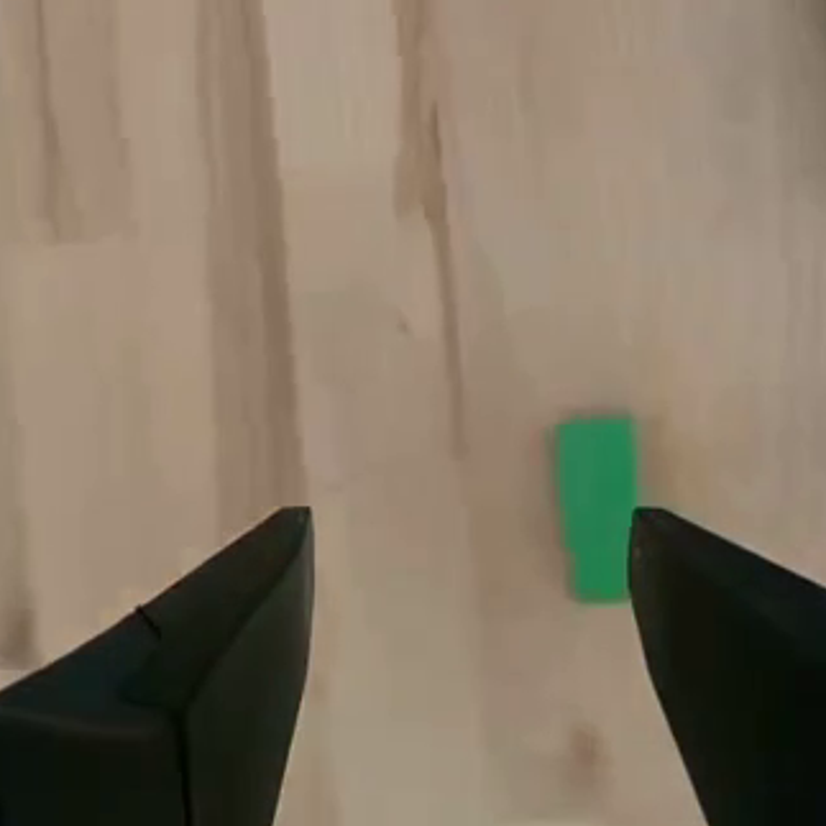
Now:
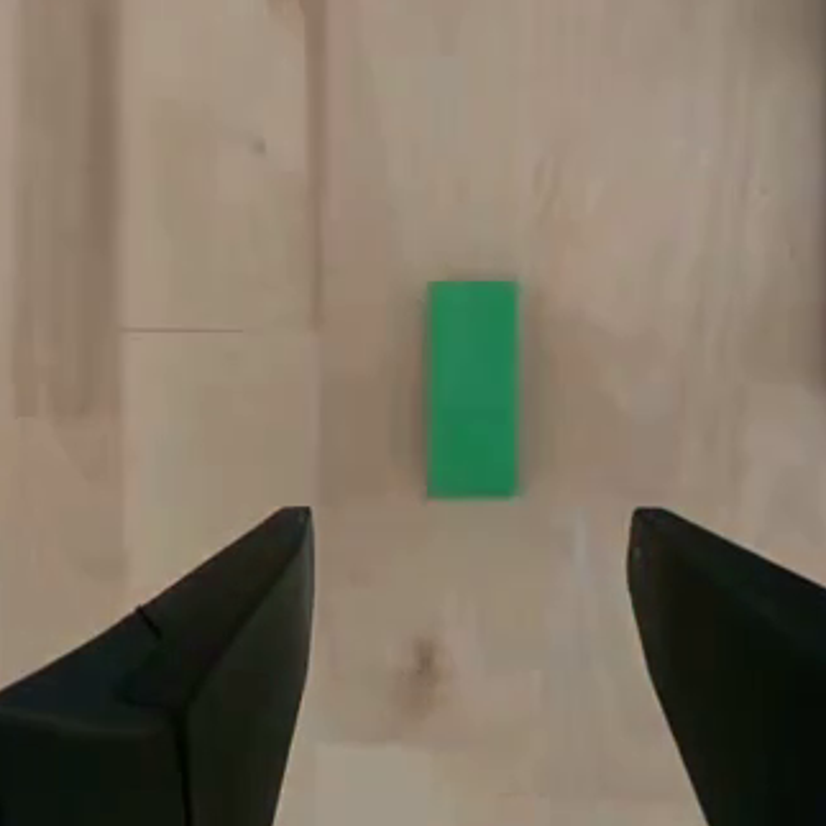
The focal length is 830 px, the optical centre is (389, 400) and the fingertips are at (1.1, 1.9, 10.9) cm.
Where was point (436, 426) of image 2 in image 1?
[574, 542]
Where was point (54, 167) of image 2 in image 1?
[242, 358]
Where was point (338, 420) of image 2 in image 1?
[489, 544]
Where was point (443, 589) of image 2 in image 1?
[595, 684]
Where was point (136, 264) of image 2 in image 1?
[312, 428]
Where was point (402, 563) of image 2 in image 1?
[557, 663]
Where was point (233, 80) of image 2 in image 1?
[378, 276]
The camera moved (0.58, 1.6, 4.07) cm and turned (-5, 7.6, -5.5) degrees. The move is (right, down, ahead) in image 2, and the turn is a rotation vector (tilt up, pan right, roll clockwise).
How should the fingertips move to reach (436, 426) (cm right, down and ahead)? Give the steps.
In image 1: (574, 542)
Lens distortion: small
With the camera's turn undone = (574, 542) rotated by (5, -7.6, 5.5) degrees = (449, 478)
Shift in y = 478 - 426 = 52 px
Pixels from centre = 478 - 400 = 78 px
Depth = (focal length · move down - pixels from centre · move ahead) / shift = (830 · 1.6 - 78 · 4.07) / 52 = (1328 - 317.46) / 52 = 1010.54 / 52 = 19.4 cm
Right of the camera = (x - centre x) · depth / focal length = (436 - 389) · 19.4 / 830 = 1.1 cm
Down from the camera = (y - centre y) · depth / focal length = (426 - 400) · 19.4 / 830 = 0.6 cm
From the fingertips = (right, down, depth) - fingertips = (1.1, 0.6, 19.4) - (1.1, 1.9, 10.9) = (0.0, -1.3, 8.5) cm
Between the fingers? no
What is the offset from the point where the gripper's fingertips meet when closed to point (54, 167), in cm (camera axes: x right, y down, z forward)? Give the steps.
In image 1: (242, 358)
Lens distortion: small
With the camera's turn undone = (242, 358) rotated by (5, -7.6, 5.5) degrees = (132, 262)
Shift in y = 262 - 167 = 95 px
Pixels from centre = 262 - 400 = -138 px
Depth = (focal length · move down - pixels from centre · move ahead) / shift = (830 · 1.6 - (-138) · 4.07) / 95 = (1328 - (-561.66)) / 95 = 1889.66 / 95 = 19.9 cm
Right of the camera = (x - centre x) · depth / focal length = (54 - 389) · 19.9 / 830 = -8.0 cm
Down from the camera = (y - centre y) · depth / focal length = (167 - 400) · 19.9 / 830 = -5.6 cm
From the fingertips = (right, down, depth) - fingertips = (-8.0, -5.6, 19.9) - (1.1, 1.9, 10.9) = (-9.1, -7.5, 9.0) cm
Between the fingers? no
